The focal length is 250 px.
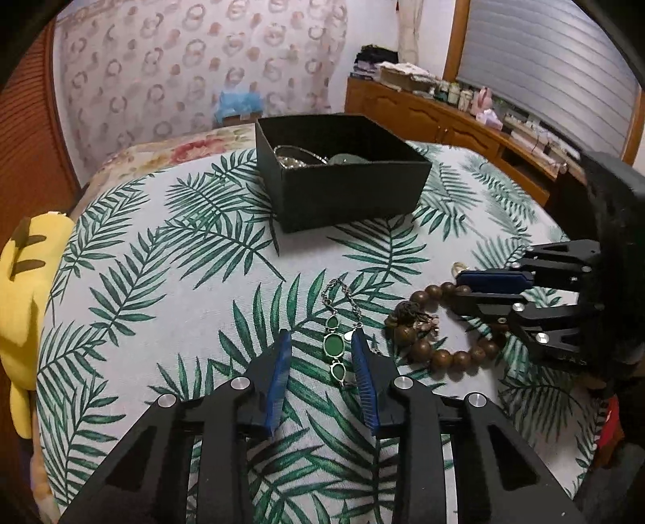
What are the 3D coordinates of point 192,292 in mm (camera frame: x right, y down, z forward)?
(-86, 12, 148)

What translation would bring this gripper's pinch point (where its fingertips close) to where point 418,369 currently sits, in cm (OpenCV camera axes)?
(5.7, 2.1, 0.0)

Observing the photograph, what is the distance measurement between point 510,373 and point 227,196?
10.98 inches

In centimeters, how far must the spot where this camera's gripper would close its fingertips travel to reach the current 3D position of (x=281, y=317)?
2.9

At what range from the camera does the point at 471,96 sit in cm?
112.9

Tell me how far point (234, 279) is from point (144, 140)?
2068mm

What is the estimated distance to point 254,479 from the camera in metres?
0.086

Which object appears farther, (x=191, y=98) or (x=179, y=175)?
(x=191, y=98)

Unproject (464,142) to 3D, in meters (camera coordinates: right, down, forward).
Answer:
(0.815, -0.754, 1.106)

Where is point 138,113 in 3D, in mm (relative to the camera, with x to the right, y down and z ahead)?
(-1376, -1201, 1167)

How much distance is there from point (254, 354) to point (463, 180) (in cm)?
34.2

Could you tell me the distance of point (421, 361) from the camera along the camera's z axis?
129 millimetres

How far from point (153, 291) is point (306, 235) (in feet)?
0.398

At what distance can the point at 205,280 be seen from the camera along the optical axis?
0.155 meters

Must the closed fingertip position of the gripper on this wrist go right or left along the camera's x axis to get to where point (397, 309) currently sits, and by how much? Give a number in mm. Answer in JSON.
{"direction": "right", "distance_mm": 45}

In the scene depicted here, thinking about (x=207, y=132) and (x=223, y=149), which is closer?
(x=223, y=149)

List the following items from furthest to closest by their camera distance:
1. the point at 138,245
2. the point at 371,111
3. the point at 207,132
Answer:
the point at 371,111 > the point at 207,132 > the point at 138,245

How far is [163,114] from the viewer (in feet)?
4.241

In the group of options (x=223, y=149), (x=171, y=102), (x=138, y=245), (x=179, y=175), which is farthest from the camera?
(x=171, y=102)

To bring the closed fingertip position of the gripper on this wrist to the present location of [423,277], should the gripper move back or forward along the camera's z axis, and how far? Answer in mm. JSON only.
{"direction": "forward", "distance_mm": 44}

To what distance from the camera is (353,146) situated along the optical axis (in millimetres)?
268

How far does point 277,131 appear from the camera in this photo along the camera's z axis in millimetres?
228

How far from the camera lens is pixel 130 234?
17.5 cm

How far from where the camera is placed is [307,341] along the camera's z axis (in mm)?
137

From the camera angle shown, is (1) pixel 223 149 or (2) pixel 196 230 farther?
(1) pixel 223 149

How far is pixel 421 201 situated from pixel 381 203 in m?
0.073

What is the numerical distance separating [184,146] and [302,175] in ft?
3.838
